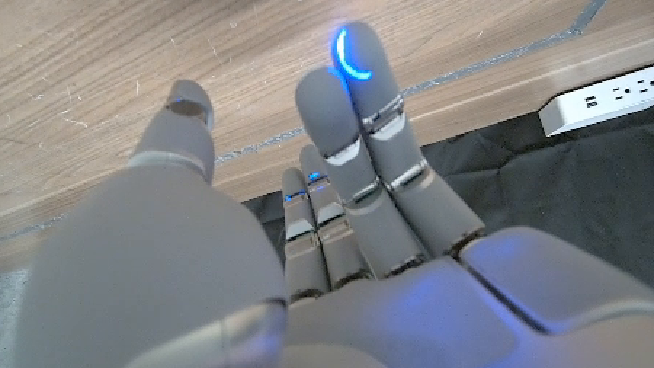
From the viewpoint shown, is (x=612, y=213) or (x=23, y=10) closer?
(x=23, y=10)

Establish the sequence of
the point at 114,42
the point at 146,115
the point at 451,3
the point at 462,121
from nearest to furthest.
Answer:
the point at 114,42 < the point at 451,3 < the point at 146,115 < the point at 462,121

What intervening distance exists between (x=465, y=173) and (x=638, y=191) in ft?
0.863

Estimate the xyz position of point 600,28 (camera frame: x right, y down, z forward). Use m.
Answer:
(0.273, -0.142, 0.347)

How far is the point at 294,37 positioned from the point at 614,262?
636 mm

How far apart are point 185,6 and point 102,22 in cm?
4.6

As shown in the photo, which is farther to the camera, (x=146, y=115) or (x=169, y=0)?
(x=146, y=115)

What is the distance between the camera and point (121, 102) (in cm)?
25.0

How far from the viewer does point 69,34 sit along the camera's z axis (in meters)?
0.178

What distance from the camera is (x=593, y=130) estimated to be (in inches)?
23.13

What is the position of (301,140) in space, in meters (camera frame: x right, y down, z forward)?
(-0.036, -0.053, 0.434)

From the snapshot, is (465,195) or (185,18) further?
(465,195)

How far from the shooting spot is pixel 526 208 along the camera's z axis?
595mm

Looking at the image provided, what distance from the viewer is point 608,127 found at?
1.914ft

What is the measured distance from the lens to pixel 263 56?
245 millimetres

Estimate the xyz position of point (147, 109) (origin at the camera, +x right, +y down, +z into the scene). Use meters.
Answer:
(-0.153, -0.057, 0.270)

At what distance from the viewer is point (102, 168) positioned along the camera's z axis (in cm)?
35.1

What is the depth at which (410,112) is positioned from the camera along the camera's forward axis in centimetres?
43.4

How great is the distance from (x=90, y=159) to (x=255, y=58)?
0.723 feet

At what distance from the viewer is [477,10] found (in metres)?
0.263

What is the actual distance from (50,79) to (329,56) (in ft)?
0.643

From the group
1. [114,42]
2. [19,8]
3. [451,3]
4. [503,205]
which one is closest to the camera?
[19,8]

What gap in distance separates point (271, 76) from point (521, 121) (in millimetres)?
526
